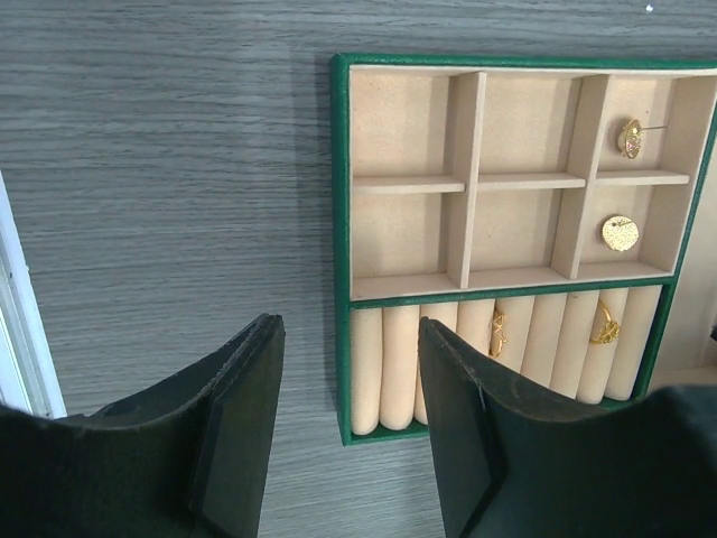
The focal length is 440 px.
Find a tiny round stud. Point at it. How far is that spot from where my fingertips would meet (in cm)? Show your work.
Where the fingertips would meet: pixel (349, 325), depth ≈ 14.9 cm
Tiny round stud: pixel (621, 234), depth ≈ 19.7 cm
Ahead = object depth - fingertip depth = 19.7 - 14.9 = 4.8 cm
Right of the fingertips ≈ 12.1 cm
Down from the fingertips ≈ -3.5 cm
Total distance = √(ahead² + right² + down²) = √(4.8² + 12.1² + (-3.5)²) = 13.5 cm
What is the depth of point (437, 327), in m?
0.128
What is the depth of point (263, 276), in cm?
18.2
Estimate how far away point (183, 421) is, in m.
0.065
